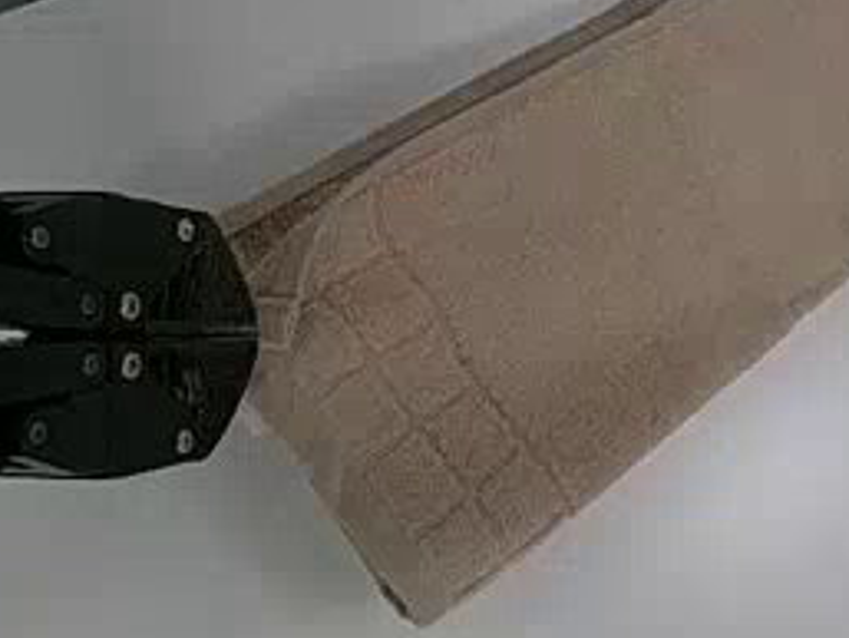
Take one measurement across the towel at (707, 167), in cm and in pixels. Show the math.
True size ≈ 16.2 cm
Edge pixels: (606, 37), (815, 306)
Apparent size = √((815 − 606)² + (306 − 37)²) = 341 px
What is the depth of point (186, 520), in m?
0.237
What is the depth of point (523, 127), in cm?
28.5
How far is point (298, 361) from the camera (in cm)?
24.4
